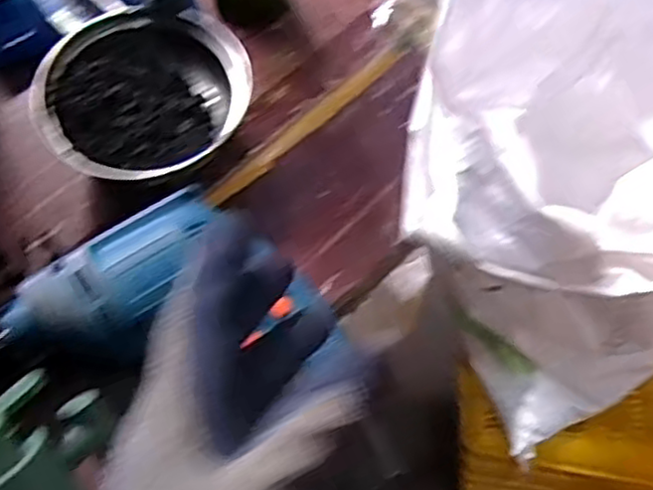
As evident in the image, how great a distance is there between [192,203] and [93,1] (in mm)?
219

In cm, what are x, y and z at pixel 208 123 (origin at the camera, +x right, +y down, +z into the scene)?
(-9.4, -9.5, 53.2)

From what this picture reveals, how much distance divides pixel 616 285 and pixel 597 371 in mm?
241

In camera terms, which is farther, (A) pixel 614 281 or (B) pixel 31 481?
(A) pixel 614 281

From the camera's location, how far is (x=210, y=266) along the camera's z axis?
10.37 inches

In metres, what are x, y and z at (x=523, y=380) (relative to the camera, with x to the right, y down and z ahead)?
(0.175, 0.122, 0.621)

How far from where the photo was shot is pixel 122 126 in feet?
1.632

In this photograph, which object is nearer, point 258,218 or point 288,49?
point 258,218

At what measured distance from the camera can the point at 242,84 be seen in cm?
50.8

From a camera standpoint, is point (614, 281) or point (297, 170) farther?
point (297, 170)

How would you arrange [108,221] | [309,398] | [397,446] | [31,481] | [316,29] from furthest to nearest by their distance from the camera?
1. [397,446]
2. [316,29]
3. [108,221]
4. [31,481]
5. [309,398]

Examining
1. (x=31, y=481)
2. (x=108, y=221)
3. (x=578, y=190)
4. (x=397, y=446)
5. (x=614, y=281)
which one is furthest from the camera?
(x=397, y=446)

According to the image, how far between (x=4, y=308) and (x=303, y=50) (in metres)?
0.334

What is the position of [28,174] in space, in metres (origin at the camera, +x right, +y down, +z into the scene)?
(-0.239, -0.057, 0.530)

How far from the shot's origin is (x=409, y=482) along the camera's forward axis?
3.999ft

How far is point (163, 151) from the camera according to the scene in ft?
1.628

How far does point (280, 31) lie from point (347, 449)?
830 mm

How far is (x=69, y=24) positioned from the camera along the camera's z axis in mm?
569

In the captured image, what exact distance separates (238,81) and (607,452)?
1.466 feet

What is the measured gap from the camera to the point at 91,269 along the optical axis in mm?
425

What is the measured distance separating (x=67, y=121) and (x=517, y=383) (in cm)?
44.1

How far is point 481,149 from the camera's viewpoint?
1.249 feet

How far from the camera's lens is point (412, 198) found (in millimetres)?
486
